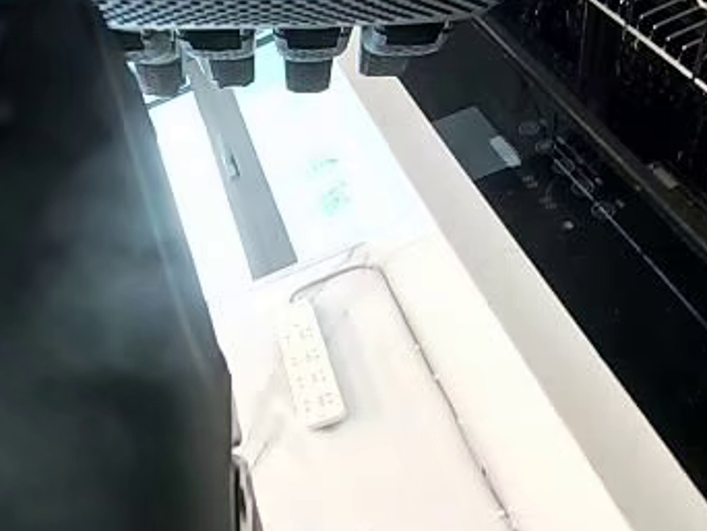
How much distance lies between point (511, 370) and point (344, 236), point to point in inches? Roughly is fine. Leave out the unit. -> 30
Where along the depth axis is point (472, 201), counting from the camera in inches? Roughly is fine. Leave out the unit. -> 18
how far away is point (511, 370) from the camera in this shot
Report lengths in inches. Roughly is fine. Leave out the unit. -> 16
depth of point (344, 236)
Report lengths in inches. Roughly is fine. Leave out the unit. -> 46
Of point (369, 286) and point (118, 65), which has the smaller depth? -> point (118, 65)
